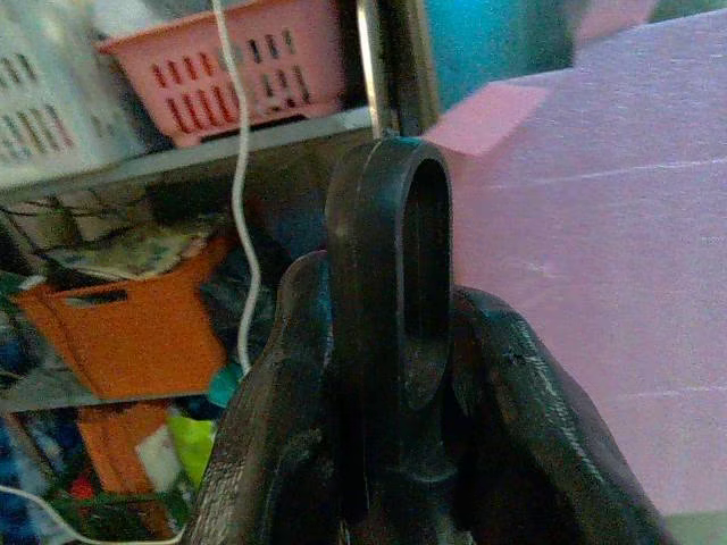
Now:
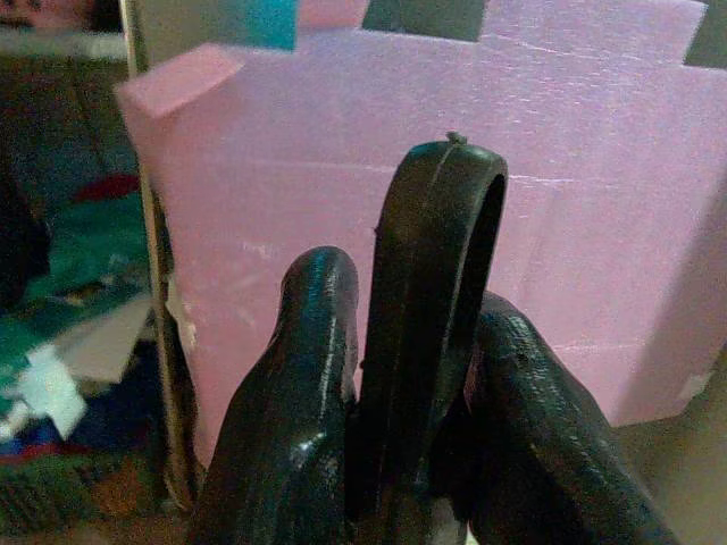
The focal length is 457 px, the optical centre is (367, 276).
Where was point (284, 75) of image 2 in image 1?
[565, 92]
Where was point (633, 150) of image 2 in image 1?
out of view
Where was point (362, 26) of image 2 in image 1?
[650, 21]
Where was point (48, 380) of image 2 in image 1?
hidden
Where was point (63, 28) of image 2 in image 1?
[325, 114]
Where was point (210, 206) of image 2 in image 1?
[494, 231]
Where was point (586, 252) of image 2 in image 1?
out of view
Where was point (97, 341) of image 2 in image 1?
hidden
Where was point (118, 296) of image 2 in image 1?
hidden
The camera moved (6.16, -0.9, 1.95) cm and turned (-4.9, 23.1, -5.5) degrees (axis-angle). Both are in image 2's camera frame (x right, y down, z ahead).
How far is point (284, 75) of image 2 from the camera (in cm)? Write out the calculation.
Same point in image 1: (565, 92)
Lens distortion: small
Corrected for the turn = (565, 92) rotated by (4.9, -23.1, 5.5) degrees = (390, 74)
Disparity in x = 390 - 284 = 106 px
Pixels from centre = 390 - 367 = 23 px
Depth = (focal length * move right - pixels from centre * move ahead) / disparity = (457 * 6.16 - 23 * 1.95) / 106 = (2815.12 - 44.85) / 106 = 2770.27 / 106 = 26.1 cm
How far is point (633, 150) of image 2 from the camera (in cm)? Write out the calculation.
Same point in image 1: out of view, so can't triangulate
Depth: about 32.2 cm
